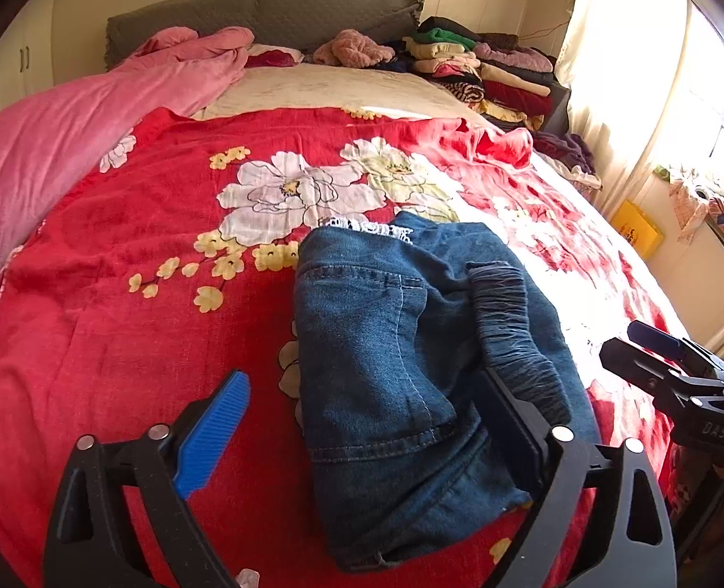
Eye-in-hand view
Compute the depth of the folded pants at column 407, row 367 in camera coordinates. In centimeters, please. 13.5 centimeters
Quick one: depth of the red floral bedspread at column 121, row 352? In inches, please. 5.9 inches
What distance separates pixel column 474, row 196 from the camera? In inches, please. 13.7 inches
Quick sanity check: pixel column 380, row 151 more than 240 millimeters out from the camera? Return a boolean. True
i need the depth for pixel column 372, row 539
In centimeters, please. 8.4 centimeters
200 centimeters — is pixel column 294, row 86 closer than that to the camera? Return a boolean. True
